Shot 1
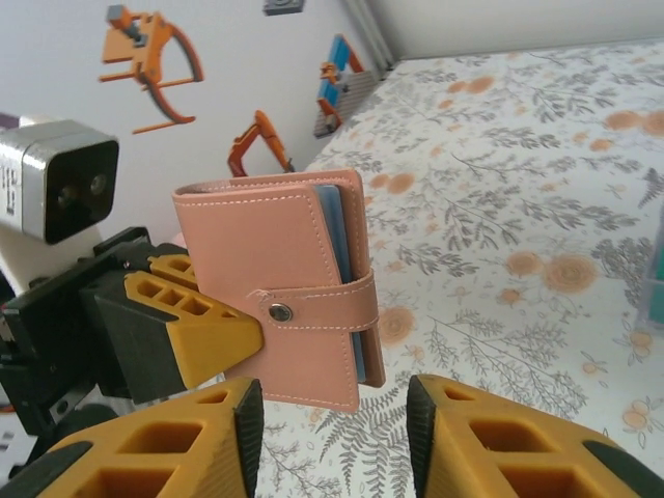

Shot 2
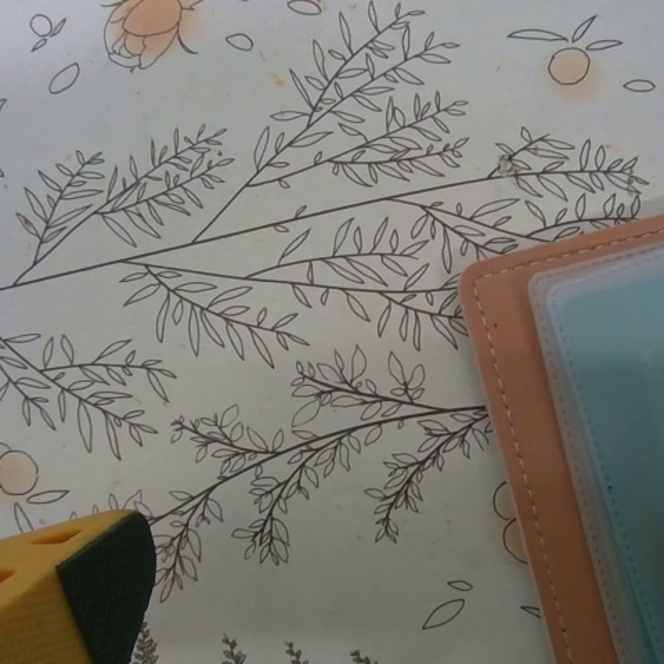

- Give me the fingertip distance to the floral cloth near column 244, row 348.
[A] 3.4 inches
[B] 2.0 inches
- B
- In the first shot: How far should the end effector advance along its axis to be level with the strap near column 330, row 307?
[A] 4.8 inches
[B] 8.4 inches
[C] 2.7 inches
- C
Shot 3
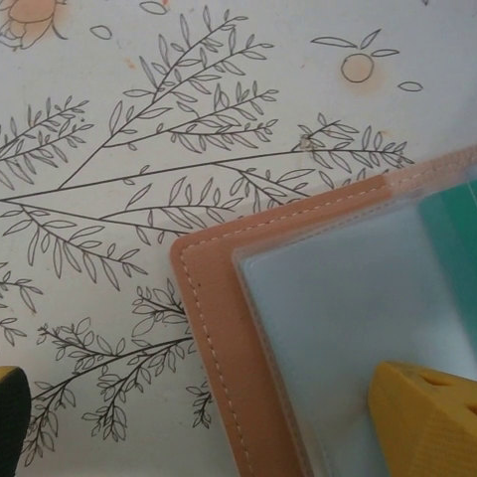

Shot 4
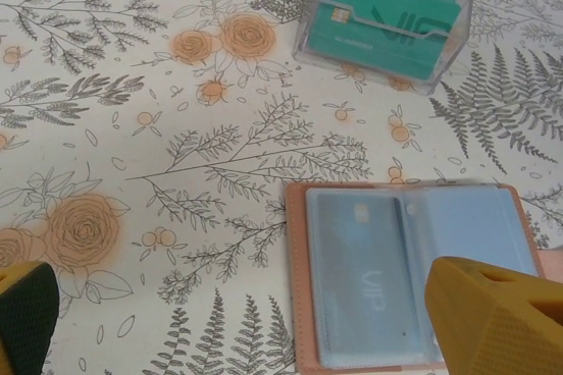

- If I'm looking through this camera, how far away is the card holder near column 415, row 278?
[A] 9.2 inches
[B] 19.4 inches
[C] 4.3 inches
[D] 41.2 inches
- A
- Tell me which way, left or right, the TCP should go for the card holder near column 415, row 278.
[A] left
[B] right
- B
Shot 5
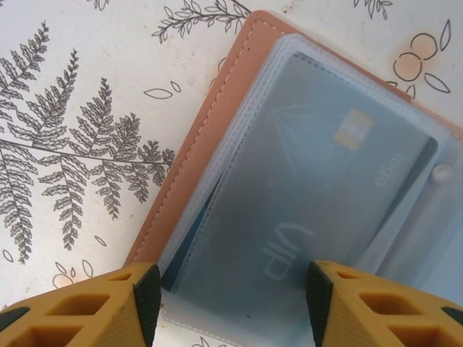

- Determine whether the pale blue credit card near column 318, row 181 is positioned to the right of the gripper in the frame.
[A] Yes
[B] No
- A
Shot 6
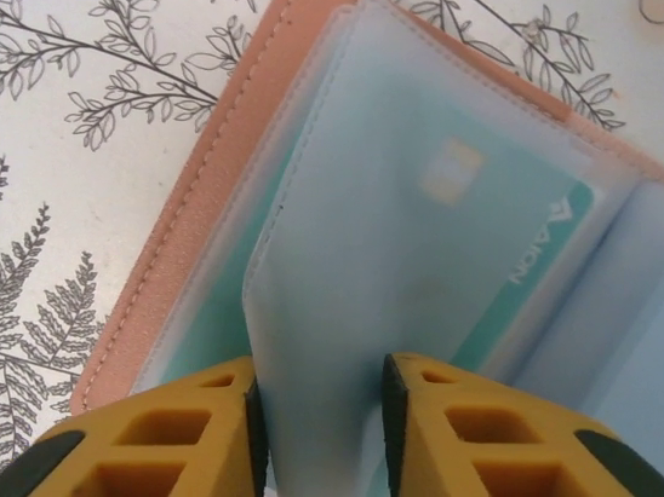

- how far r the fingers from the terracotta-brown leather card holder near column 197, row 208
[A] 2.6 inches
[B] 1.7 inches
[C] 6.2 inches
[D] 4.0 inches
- B
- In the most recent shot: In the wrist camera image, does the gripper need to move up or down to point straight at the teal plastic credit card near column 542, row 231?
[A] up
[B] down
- A
